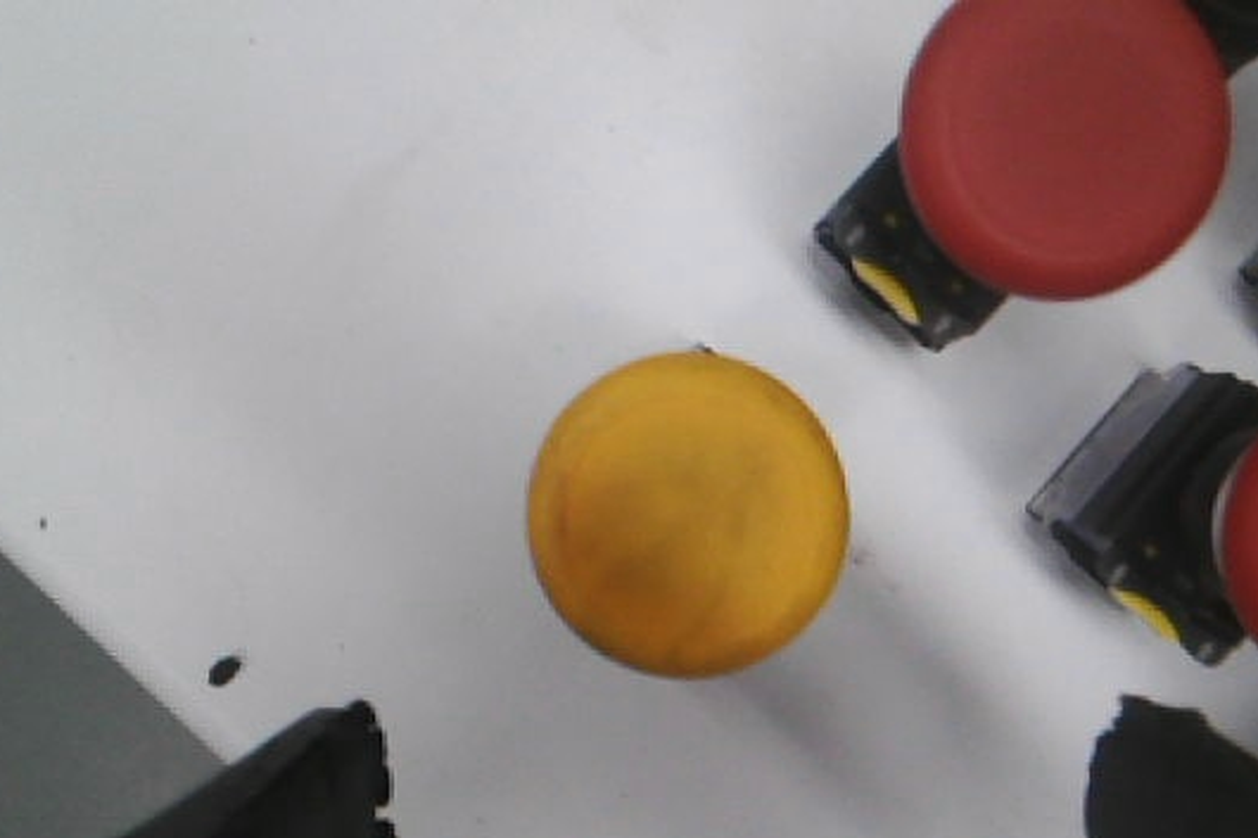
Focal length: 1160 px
* **the yellow button @ (687, 499)_width:** 1.5 inches
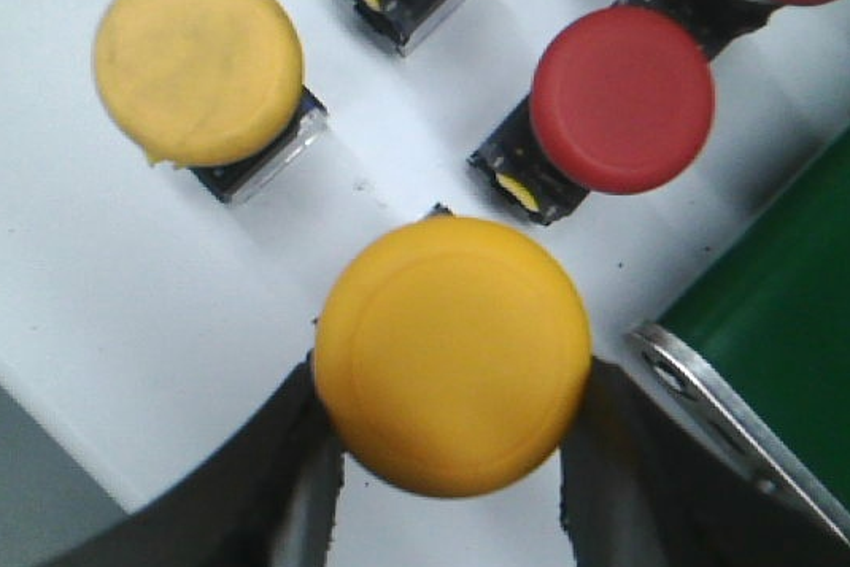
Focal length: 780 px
* **the red button @ (623, 81)_width:** 1.5 inches
